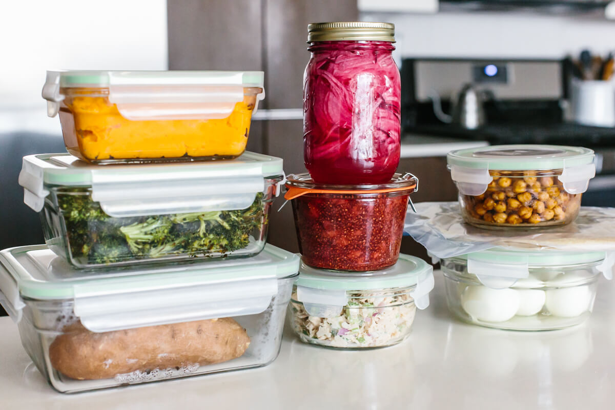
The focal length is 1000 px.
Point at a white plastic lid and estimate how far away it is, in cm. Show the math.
Pixel: (154, 183)
Edge pixels: (19, 181), (283, 183)
Size in the image = √((283 − 19)² + (183 − 181)²) = 264 px
True size ≈ 20.5 cm
Depth = focal length × true size / size in the image = 1000 × 20.5 / 264 = 77.7 cm
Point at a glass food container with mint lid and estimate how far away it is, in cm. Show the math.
Pixel: (151, 207)
Edge pixels: (30, 207), (270, 207)
Size in the image = 270 − 30 = 240 px
True size ≈ 18.7 cm
Depth = focal length × true size / size in the image = 1000 × 18.7 / 240 = 77.9 cm
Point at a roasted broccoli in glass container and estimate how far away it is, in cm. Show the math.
Pixel: (153, 231)
Edge pixels: (66, 230), (258, 230)
Size in the image = 258 − 66 = 192 px
True size ≈ 15.0 cm
Depth = focal length × true size / size in the image = 1000 × 15.0 / 192 = 78.1 cm
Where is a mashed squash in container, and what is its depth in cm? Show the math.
Pixel: (154, 114)
Edge pixels: (48, 114), (251, 114)
Size in the image = 251 − 48 = 203 px
True size ≈ 16.0 cm
Depth = focal length × true size / size in the image = 1000 × 16.0 / 203 = 78.8 cm
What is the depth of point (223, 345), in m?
0.801
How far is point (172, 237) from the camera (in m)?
0.790
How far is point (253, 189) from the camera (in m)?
0.810
